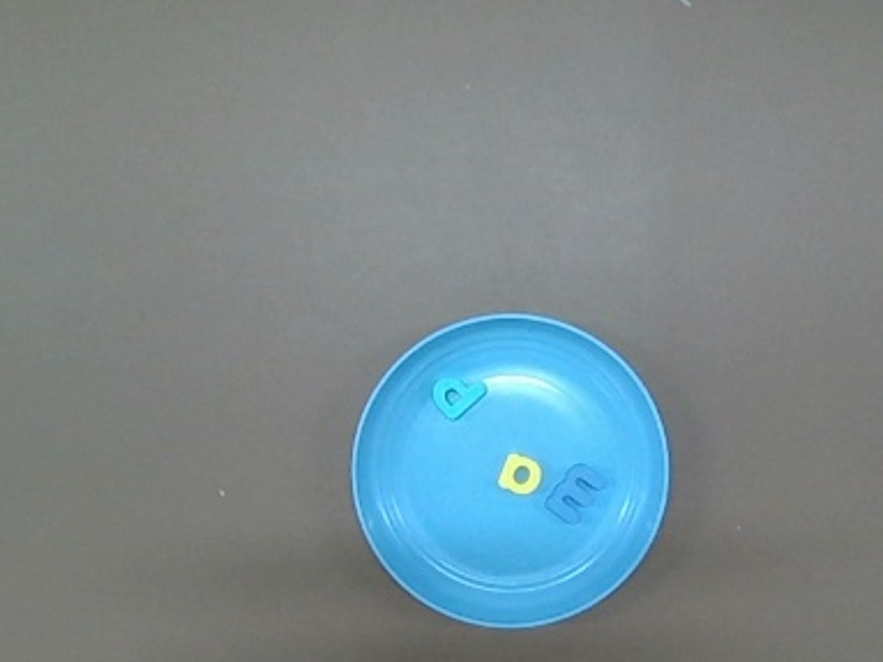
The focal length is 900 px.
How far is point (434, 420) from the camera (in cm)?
57.0
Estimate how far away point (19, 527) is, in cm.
58.0
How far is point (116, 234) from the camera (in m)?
0.564
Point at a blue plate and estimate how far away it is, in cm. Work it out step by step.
Location: (464, 545)
Opposite edges: (351, 471), (669, 471)
Apparent span = 669 - 351 = 318 px
Actual span: about 19.8 cm
Distance = focal length * actual span / apparent span = 900 * 19.8 / 318 = 56.0 cm
